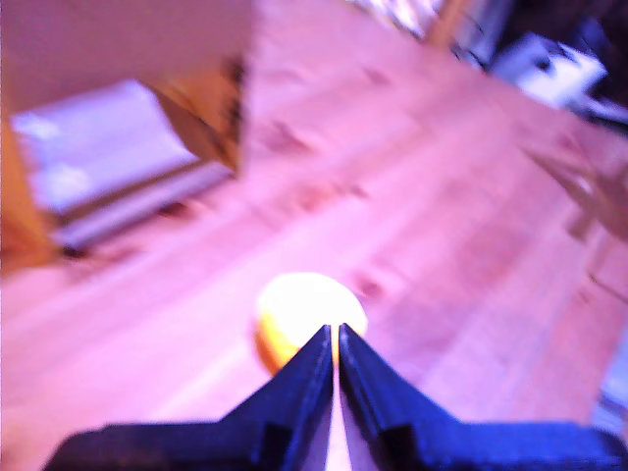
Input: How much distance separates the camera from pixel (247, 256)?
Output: Somewhere near 30.6 centimeters.
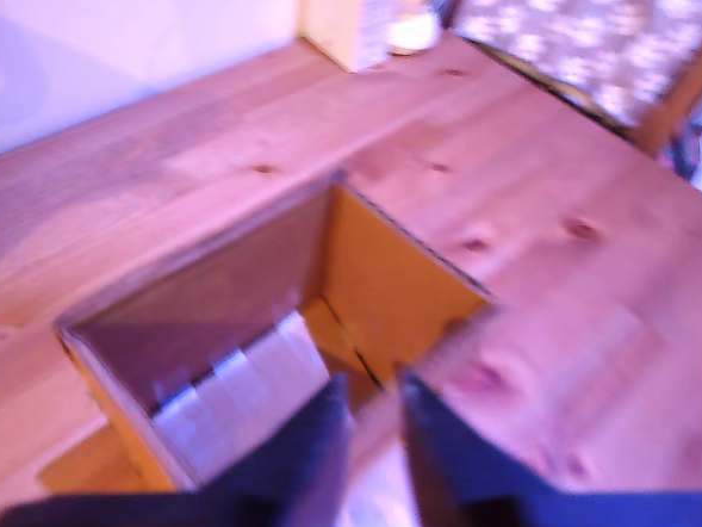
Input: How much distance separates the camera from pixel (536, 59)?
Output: Somewhere near 64.0 centimeters.
